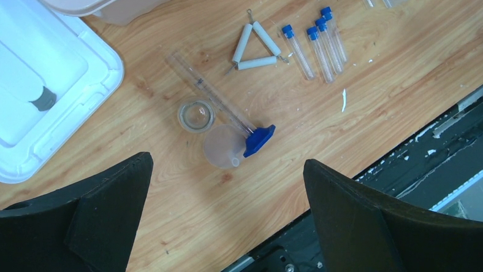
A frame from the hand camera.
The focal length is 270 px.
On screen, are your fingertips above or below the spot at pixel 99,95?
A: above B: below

B: below

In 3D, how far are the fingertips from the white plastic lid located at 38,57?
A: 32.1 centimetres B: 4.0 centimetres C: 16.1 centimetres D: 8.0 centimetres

A: 32.1 centimetres

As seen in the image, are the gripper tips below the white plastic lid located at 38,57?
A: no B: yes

B: yes

